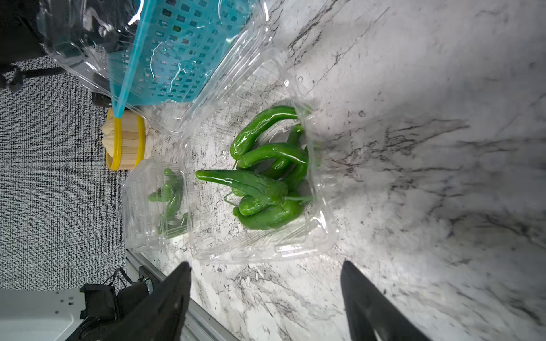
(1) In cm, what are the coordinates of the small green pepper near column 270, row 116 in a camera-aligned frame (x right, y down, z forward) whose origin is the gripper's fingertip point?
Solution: (0.4, -9.4, 8.9)
